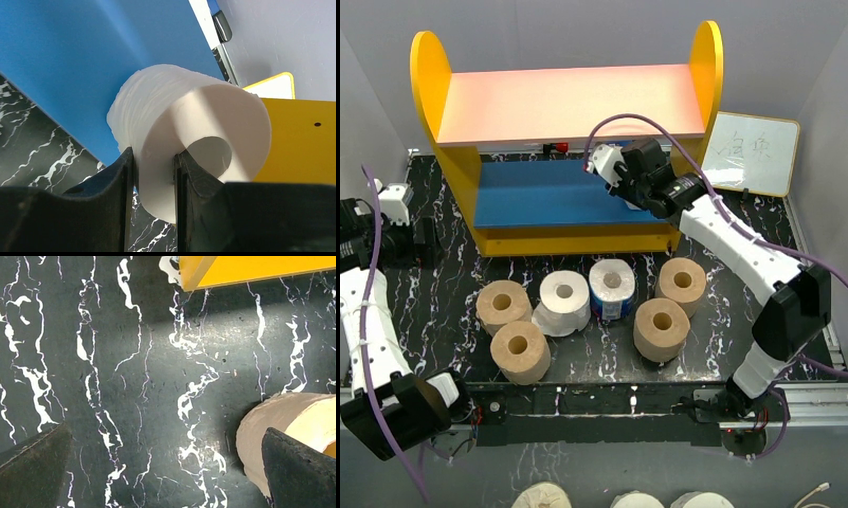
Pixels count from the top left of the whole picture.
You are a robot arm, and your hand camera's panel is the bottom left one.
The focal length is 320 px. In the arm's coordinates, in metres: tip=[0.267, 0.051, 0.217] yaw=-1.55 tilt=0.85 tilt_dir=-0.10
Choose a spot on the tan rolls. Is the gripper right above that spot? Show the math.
Tan rolls: at (315, 437)
Spot straight below the gripper: (143, 405)
Offset right in the picture ≈ 0.133 m
Offset up in the picture ≈ -0.020 m
Picture right, in the arm's axes = (cos(yaw), sin(yaw)) = (cos(-1.55), sin(-1.55)) = (0.021, -1.000)
Picture up, in the arm's axes = (-sin(yaw), cos(yaw)) = (1.000, 0.021)
Move = offset right × picture right + offset up × picture up = 0.133 × (0.021, -1.000) + (-0.020) × (1.000, 0.021) = (-0.017, -0.133) m
Goal = tip + move = (0.267, 0.051) + (-0.017, -0.133) = (0.250, -0.082) m
Distance to move = √((-0.017)² + (-0.133)²) = 0.134 m
Lined up (within 0.02 m)? 0.134 ≥ 0.02, so no
